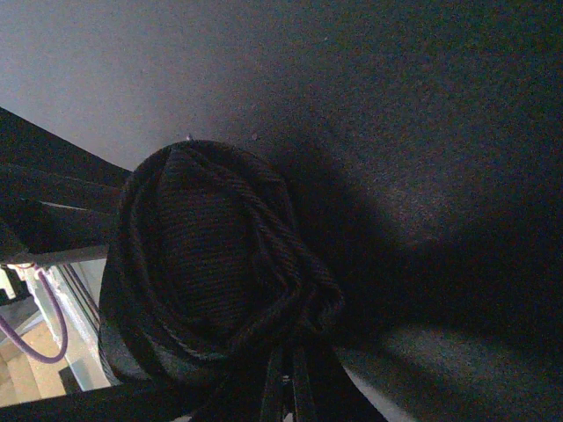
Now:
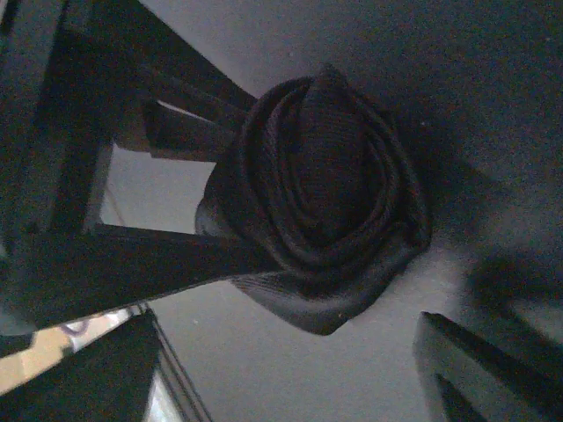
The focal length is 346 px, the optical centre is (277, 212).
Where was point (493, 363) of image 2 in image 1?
on the gripper
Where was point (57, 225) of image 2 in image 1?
moved
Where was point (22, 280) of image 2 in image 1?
moved
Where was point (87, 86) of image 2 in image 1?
out of view
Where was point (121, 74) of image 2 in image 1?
out of view
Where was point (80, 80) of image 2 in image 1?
out of view
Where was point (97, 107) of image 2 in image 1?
moved
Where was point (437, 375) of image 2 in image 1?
on the gripper
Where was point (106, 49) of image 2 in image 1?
out of view
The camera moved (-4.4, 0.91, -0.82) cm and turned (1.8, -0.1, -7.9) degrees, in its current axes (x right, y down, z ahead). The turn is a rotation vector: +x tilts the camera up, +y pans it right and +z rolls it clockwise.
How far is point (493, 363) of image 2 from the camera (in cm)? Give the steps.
Match in image 1: it moves with the camera, so can't triangulate
Estimated depth ≈ 6.3 cm
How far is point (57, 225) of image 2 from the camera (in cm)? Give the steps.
Match in image 1: it moved, so can't triangulate
Estimated depth ≈ 7.2 cm
